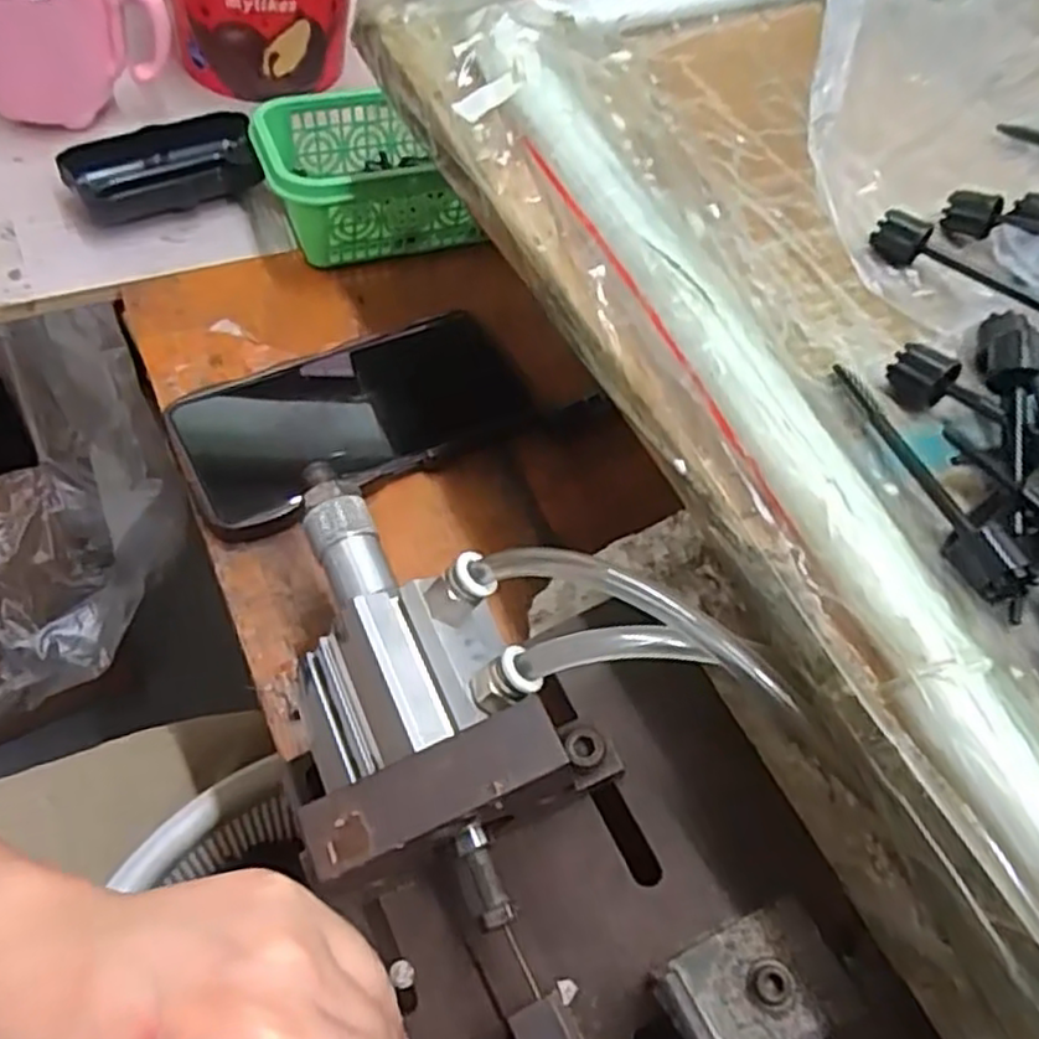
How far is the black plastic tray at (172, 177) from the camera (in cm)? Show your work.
Endpoints: (71, 193), (253, 147)
Real span ~ 10.6 cm
Span in pixels = sqrt((253 - 71)**2 + (193 - 147)**2) = 188 px
Focal length ~ 850 px
Distance = focal length * real span / span in pixels = 850 * 10.6 / 188 = 47.9 cm
